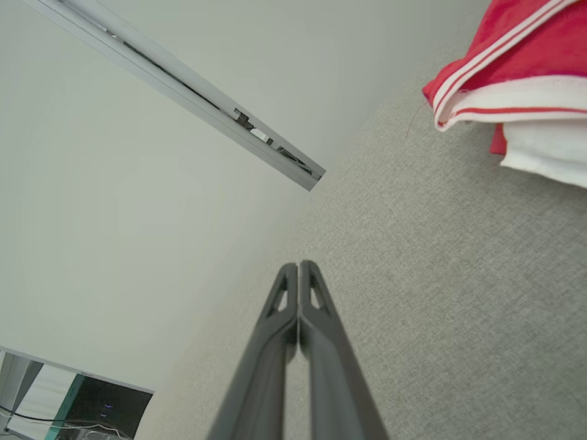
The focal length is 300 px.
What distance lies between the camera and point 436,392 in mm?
153

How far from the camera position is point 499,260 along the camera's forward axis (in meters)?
0.160

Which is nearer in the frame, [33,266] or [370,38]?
[370,38]

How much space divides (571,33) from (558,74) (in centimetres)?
1.7

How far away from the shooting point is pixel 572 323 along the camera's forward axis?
0.123 m

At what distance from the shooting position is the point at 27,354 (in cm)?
86.5

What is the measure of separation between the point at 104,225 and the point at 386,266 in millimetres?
712

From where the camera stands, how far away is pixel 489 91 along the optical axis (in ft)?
0.484

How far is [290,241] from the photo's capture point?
0.397m

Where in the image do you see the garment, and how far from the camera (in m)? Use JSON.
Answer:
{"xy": [565, 79], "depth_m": 0.121}

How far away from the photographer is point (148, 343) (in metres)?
0.940

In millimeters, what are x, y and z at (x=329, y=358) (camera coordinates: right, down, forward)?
(8, 30, 66)

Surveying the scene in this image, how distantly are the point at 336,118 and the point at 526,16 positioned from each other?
1.779ft

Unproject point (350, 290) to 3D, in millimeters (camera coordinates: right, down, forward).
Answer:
(46, 57, 243)

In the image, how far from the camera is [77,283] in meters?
0.790

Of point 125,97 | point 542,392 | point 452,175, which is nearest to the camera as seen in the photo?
point 542,392

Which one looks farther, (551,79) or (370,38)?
(370,38)

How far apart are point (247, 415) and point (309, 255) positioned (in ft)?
0.901
